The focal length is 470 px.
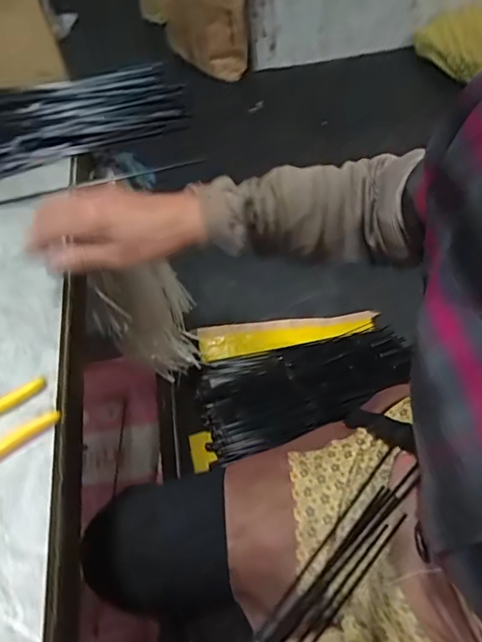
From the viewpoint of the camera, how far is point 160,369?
3.763ft

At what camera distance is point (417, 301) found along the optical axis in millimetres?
1374

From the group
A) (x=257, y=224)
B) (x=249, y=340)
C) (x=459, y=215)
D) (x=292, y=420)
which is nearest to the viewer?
(x=459, y=215)

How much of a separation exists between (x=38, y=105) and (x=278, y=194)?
40.0 centimetres

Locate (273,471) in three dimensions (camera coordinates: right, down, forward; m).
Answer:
(0.035, 0.165, 0.520)

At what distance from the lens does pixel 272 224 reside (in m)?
0.424

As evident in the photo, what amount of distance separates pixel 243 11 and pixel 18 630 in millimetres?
2241

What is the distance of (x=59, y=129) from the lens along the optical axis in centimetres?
62.0

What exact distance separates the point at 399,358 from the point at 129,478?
0.739 meters

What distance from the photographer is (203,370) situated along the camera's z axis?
1263mm

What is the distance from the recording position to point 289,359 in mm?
1283

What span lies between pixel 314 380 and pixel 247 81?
1.603 meters

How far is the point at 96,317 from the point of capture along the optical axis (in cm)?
103.0

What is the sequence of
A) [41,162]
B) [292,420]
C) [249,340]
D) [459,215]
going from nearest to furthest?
1. [459,215]
2. [41,162]
3. [292,420]
4. [249,340]

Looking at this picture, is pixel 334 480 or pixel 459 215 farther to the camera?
pixel 334 480

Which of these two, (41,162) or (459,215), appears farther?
(41,162)

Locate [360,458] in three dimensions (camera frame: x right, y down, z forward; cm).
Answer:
(12.7, 14.6, 50.4)

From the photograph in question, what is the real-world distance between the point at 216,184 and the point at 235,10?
189.5cm

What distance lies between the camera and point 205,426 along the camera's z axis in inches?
48.60

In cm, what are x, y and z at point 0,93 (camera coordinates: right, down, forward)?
(-32.9, -31.3, 65.2)

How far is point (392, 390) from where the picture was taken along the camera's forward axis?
58.8 cm

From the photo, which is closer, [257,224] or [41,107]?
[257,224]

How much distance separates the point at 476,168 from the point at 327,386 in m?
0.927
